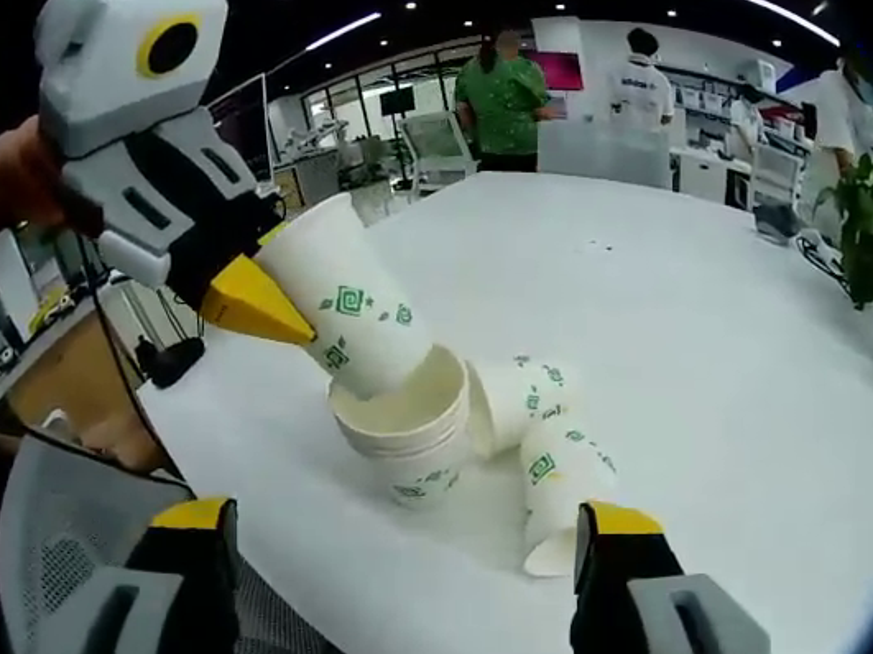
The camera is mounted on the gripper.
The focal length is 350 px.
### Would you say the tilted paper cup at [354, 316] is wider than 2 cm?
yes

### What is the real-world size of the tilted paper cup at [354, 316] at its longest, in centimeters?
8.4 cm

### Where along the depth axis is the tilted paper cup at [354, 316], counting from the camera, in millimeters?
139 mm

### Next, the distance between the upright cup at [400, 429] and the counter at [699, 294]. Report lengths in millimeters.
453 mm

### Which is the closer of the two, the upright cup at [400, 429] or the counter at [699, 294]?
the upright cup

